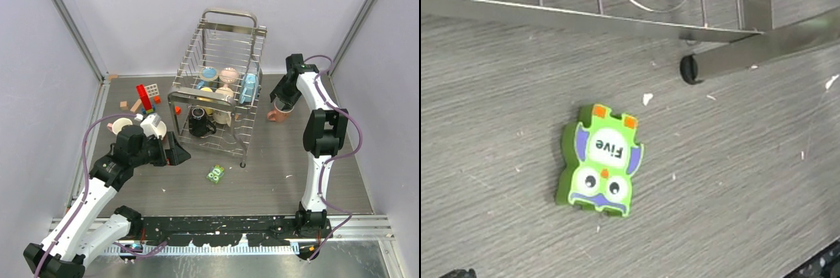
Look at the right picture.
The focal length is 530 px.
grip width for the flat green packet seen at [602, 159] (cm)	5.5
